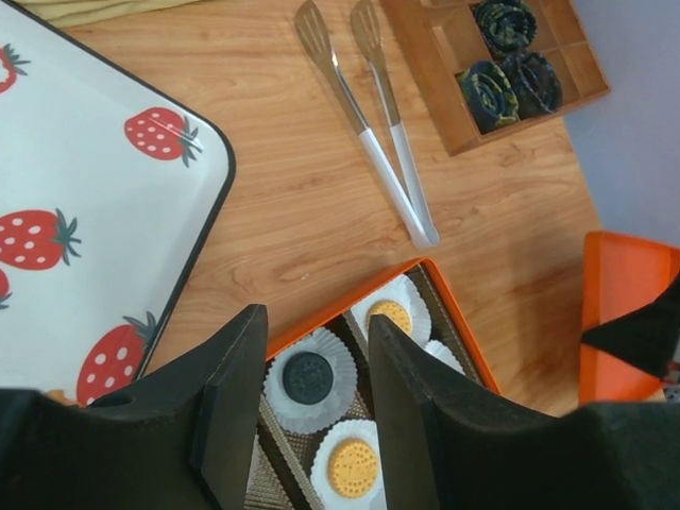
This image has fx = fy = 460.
What depth would a depth sensor at the camera report for the spot at (281, 264)?
It's about 429 mm away.

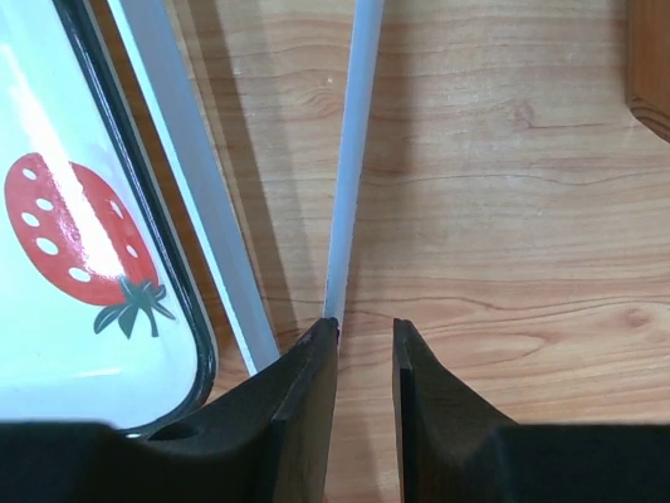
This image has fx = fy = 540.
What depth would a depth sensor at the camera report for the spot at (45, 94)?
It's about 149 mm away.

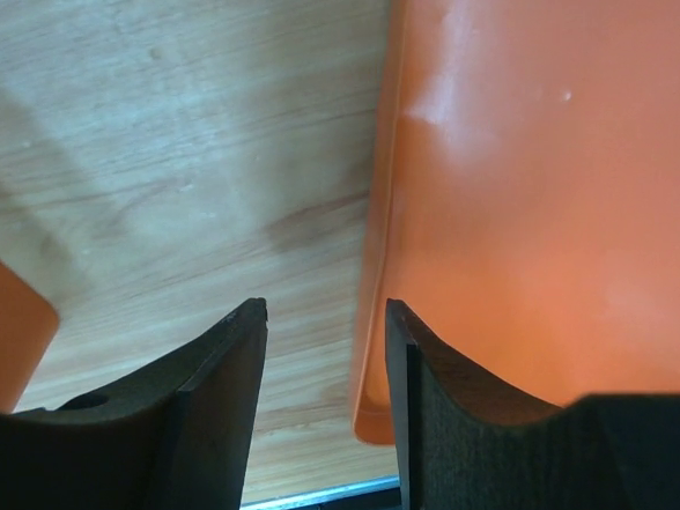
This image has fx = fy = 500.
What depth would a depth sensor at the camera report for the spot at (305, 138)?
It's about 142 mm away.

